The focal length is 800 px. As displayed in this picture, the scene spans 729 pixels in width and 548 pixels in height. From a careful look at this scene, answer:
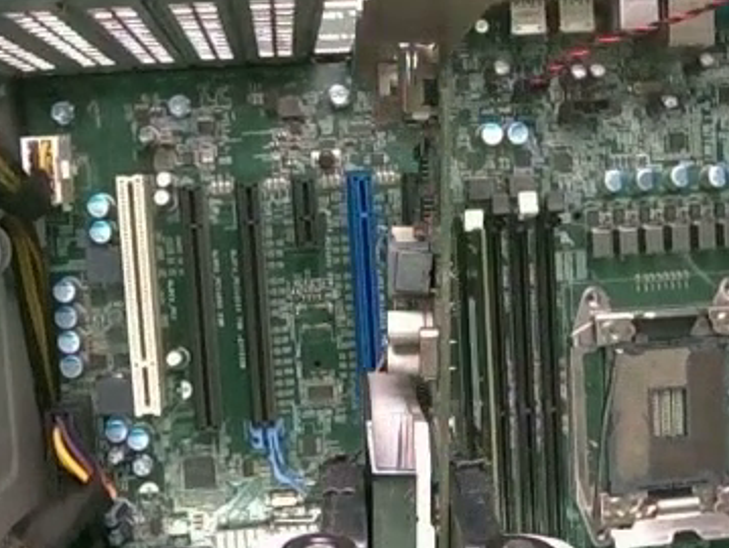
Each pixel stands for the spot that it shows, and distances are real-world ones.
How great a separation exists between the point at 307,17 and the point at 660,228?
160 millimetres

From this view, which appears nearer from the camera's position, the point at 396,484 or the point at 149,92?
the point at 396,484

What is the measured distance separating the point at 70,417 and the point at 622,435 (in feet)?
0.67

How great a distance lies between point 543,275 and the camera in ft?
0.99

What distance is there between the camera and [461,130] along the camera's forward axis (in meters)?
0.30

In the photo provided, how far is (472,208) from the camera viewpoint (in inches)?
11.84

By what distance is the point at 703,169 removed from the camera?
306 millimetres

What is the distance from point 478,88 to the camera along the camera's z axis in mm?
298

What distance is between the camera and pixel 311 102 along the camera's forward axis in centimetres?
29.3

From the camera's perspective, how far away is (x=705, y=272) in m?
0.31

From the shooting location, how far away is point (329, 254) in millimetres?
298

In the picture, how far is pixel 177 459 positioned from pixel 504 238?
0.15 m

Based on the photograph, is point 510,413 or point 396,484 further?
point 510,413

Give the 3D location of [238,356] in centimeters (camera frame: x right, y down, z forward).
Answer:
(-4.7, 3.0, 29.7)

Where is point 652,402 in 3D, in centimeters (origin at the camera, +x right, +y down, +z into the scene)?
(11.2, 5.0, 31.3)

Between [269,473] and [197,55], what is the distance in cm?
15.4

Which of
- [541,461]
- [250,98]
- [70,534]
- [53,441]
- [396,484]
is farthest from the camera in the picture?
[541,461]

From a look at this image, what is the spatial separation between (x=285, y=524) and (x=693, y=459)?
0.527 feet

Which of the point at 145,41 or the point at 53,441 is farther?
the point at 53,441

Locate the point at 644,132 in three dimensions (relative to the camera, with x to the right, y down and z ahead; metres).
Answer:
(0.107, -0.054, 0.305)

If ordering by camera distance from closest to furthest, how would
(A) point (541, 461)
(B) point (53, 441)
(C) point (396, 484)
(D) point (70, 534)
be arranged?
(C) point (396, 484) → (D) point (70, 534) → (B) point (53, 441) → (A) point (541, 461)

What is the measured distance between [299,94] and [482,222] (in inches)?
3.21

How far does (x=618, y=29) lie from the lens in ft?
0.90
